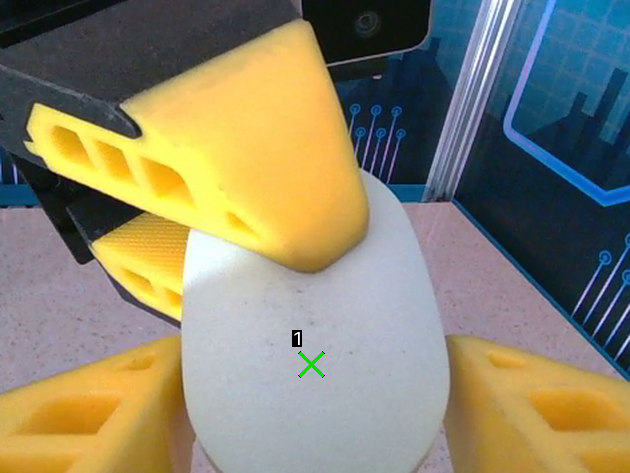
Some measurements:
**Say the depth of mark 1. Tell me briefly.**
Maybe 8.0 cm.

